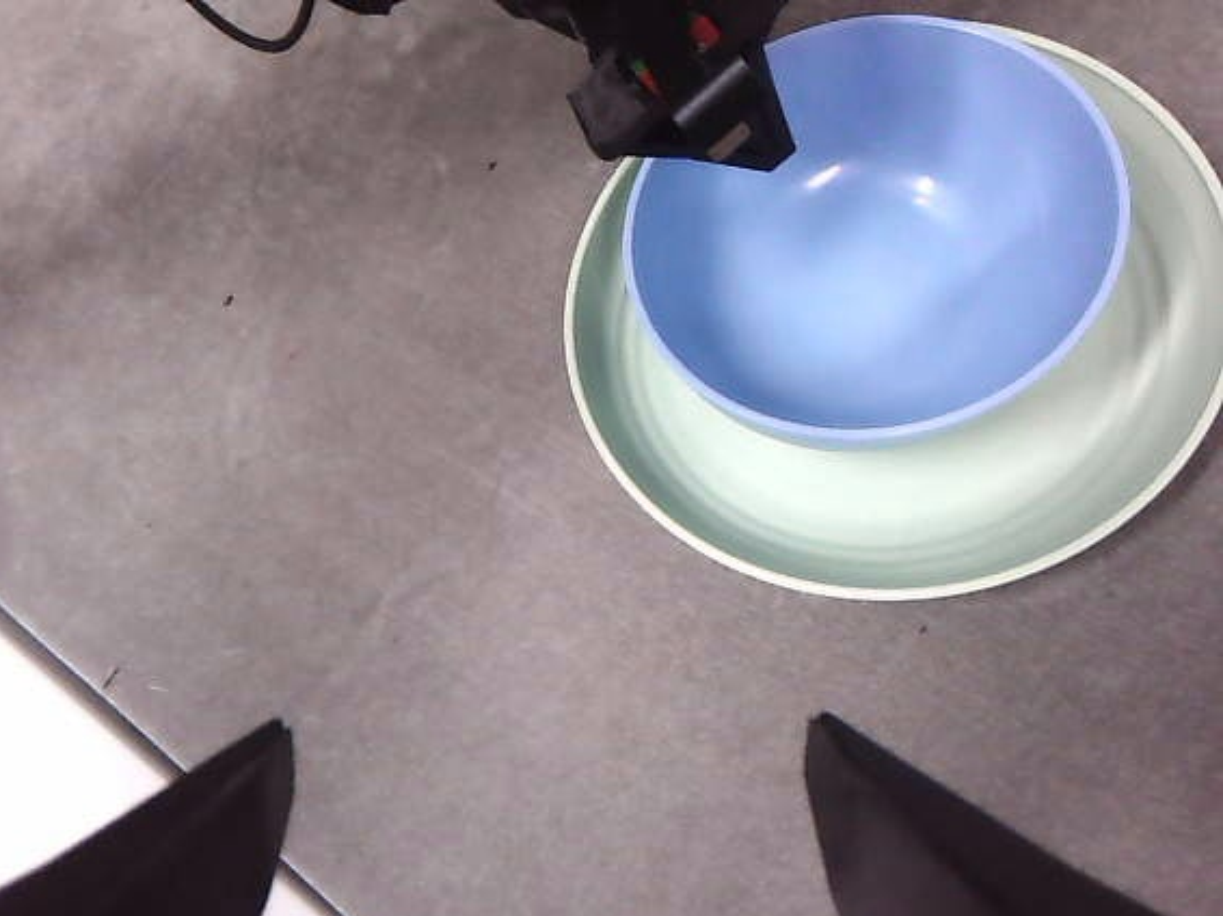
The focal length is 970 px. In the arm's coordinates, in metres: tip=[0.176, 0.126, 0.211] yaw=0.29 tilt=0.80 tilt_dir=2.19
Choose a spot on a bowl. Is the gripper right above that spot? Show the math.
Bowl: pixel (878, 217)
Going straight down, the gripper lands at: (744, 838)
Error right in the picture ~ 0.059 m
Error up in the picture ~ 0.206 m
Picture right, in the arm's axes = (cos(yaw), sin(yaw)) = (cos(0.29), sin(0.29)) = (0.958, 0.286)
Picture up, in the arm's axes = (-sin(yaw), cos(yaw)) = (-0.286, 0.958)
Move = error right * picture right + error up * picture up = 0.059 * (0.958, 0.286) + 0.206 * (-0.286, 0.958) = (-0.002, 0.214) m
Goal = tip + move = (0.176, 0.126) + (-0.002, 0.214) = (0.174, 0.340) m
Distance to move = sqrt((-0.002)**2 + 0.214**2) = 0.214 m
Lined up (within 0.02 m)? 0.214 >= 0.02, so no
